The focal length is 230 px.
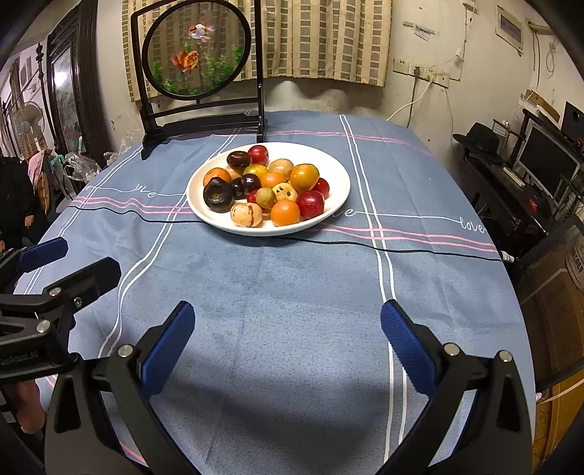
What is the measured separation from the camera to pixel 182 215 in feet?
1.056

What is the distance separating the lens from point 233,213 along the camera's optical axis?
0.892ft

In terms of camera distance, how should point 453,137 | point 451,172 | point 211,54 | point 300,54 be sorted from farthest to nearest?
point 451,172
point 453,137
point 300,54
point 211,54

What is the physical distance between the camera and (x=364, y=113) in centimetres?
101.0

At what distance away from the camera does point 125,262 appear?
25.1cm

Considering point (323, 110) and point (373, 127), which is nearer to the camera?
point (373, 127)

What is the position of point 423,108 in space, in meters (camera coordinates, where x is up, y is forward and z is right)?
(0.706, 0.903, 0.725)

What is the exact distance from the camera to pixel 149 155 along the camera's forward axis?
503 mm

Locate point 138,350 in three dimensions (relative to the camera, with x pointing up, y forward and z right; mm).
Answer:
(-41, 61, -56)

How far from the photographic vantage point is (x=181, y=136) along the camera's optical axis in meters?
0.574

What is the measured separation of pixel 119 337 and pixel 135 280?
0.267 ft

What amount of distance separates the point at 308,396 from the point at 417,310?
5.70 inches

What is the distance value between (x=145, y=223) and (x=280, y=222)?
23.0 cm

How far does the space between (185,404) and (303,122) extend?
0.658 meters

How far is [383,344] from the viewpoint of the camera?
0.186 meters

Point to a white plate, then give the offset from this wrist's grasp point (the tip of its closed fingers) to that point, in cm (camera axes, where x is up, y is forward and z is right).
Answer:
(341, 182), offset (12.5, 20.8, 8.1)

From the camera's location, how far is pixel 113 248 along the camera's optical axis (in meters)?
0.270

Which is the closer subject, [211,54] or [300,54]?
[211,54]

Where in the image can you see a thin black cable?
(401, 251)
